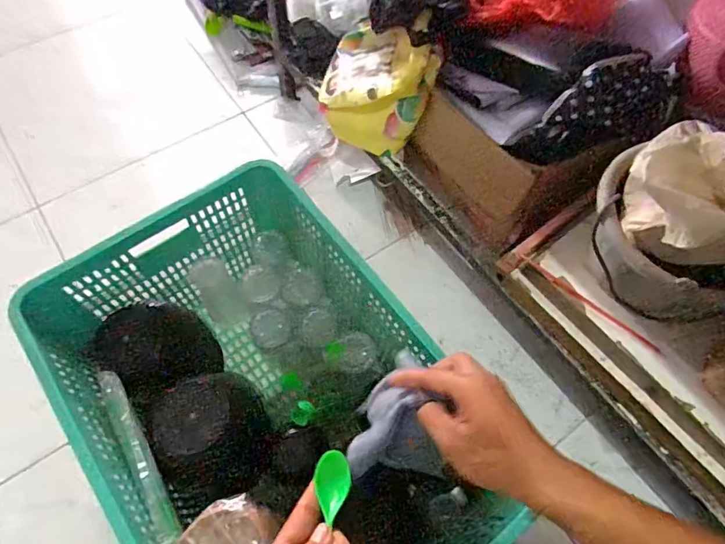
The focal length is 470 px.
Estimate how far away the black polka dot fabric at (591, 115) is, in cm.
73.0
